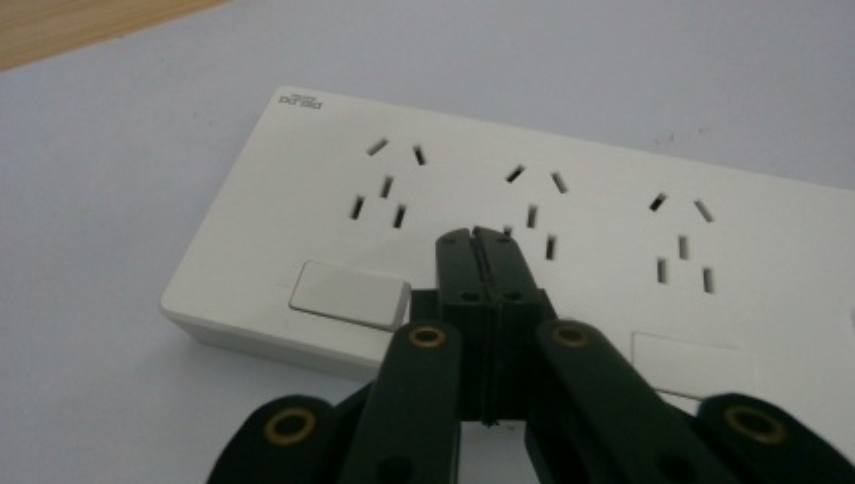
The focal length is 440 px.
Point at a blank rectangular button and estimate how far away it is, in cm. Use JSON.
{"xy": [353, 297], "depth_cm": 11.5}
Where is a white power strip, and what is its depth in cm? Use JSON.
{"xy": [690, 255], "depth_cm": 12.4}
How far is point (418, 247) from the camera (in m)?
0.122
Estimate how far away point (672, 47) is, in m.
0.204
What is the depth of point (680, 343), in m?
0.112
